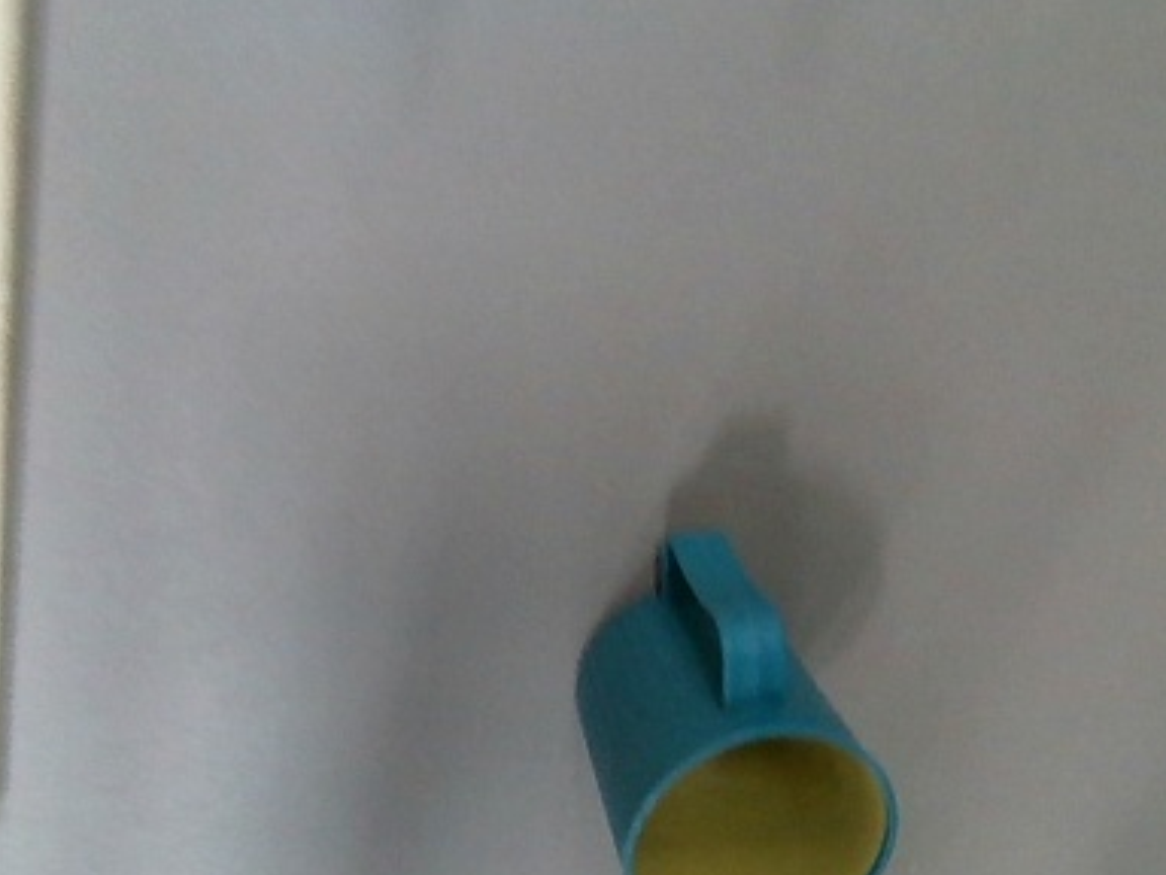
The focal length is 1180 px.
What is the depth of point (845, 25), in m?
0.322
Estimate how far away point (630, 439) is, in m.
0.370
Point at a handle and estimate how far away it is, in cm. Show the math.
Pixel: (730, 621)
Edges: (694, 636), (762, 596)
Apparent size = √((762 - 694)² + (636 - 596)²) = 79 px
Physical size ≈ 2.3 cm
Distance = focal length · physical size / apparent size = 1180 · 2.3 / 79 = 34.4 cm
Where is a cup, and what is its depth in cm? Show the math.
Pixel: (763, 870)
Edges: (609, 823), (815, 687)
Apparent size = √((815 - 609)² + (823 - 687)²) = 247 px
Physical size ≈ 7.0 cm
Distance = focal length · physical size / apparent size = 1180 · 7.0 / 247 = 33.4 cm
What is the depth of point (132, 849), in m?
0.409
